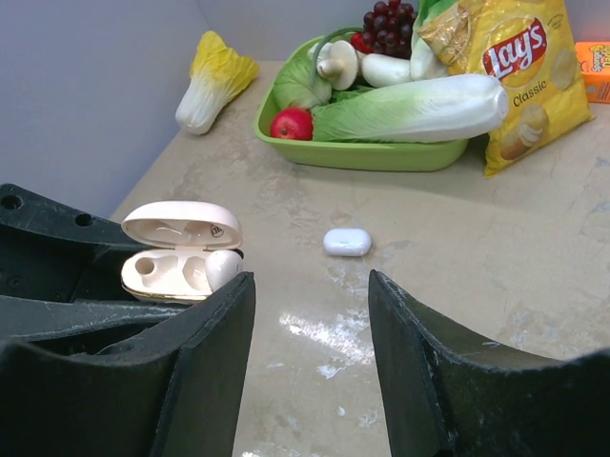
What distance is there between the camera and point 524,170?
505mm

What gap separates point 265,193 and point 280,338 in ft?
0.838

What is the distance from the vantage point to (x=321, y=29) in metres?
0.726

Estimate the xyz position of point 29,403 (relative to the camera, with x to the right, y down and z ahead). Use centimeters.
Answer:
(-2.8, 1.7, 3.7)

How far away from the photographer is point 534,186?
1.604ft

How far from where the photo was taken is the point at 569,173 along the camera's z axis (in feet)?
1.581

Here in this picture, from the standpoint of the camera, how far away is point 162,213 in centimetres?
15.3

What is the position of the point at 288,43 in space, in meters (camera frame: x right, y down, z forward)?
(-0.052, -0.407, 0.793)

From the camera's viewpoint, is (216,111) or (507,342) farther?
(216,111)

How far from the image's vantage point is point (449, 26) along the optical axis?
45.6cm

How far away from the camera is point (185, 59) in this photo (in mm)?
830

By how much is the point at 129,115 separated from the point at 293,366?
609 millimetres

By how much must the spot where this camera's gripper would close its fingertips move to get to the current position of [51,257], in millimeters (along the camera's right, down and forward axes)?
(-130, -6, 37)

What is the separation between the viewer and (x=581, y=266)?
16.49 inches

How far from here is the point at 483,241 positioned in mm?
471

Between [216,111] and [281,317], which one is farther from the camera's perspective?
[216,111]

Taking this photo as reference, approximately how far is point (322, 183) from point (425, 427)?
55.0cm

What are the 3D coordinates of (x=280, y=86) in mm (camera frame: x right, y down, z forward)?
(-54, -251, 633)

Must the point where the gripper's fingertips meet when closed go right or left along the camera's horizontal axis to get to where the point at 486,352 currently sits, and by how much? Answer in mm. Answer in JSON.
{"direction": "right", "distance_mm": 33}

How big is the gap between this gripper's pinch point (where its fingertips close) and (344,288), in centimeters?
35.5

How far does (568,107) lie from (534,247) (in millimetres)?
198

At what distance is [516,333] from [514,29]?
14.14 inches

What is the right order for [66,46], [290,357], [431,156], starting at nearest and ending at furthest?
[290,357] < [431,156] < [66,46]

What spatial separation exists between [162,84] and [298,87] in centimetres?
36.2

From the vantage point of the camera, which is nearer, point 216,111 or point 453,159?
point 453,159

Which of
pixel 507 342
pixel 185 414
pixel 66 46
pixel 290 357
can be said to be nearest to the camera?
pixel 185 414

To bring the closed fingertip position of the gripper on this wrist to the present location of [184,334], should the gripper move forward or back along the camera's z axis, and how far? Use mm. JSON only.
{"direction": "back", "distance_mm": 67}
